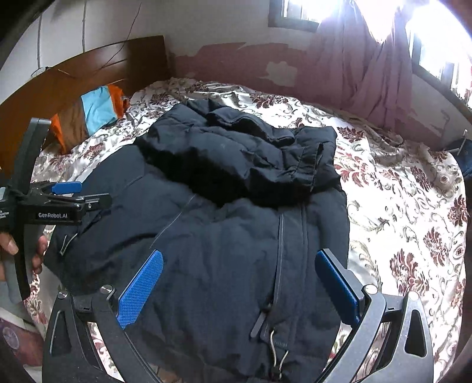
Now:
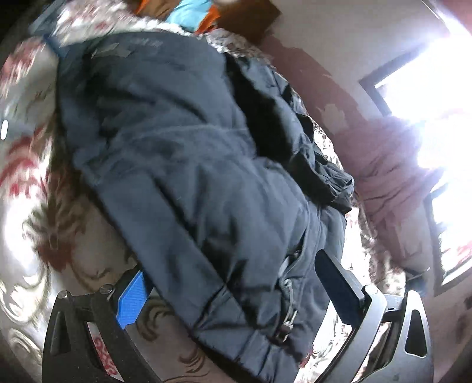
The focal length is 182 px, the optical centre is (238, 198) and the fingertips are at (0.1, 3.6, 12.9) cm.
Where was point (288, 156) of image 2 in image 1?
[242, 185]
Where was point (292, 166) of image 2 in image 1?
[253, 188]
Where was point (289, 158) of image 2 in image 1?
[245, 185]
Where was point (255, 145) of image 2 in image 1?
[210, 201]
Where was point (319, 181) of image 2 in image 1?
[283, 186]
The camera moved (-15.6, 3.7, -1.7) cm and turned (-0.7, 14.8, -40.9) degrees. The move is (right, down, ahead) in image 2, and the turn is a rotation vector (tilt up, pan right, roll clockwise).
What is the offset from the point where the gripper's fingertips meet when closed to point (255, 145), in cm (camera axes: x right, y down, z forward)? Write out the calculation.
Match in image 1: (210, 201)
Lens distortion: small
With the camera's turn undone = (210, 201) rotated by (0.7, -14.8, 40.9) degrees = (169, 162)
Disparity in x = 169 - 255 = -86 px
Pixels from centre = 169 - 238 = -69 px
Depth = (focal length * move right - pixels from centre * move ahead) / disparity = (182 * (-15.6) - (-69) * (-1.7)) / (-86) = (-2839.2 - 117.3) / (-86) = -2956.5 / (-86) = 34.4 cm
Right of the camera ~ 3.3 cm
Down from the camera ~ -10.4 cm
Offset = (right, down, depth) - fingertips = (3.3, -10.4, 34.4) - (0.1, 3.6, 12.9) = (3.2, -14.0, 21.5) cm
If I closed now, would that point be between the fingertips? no
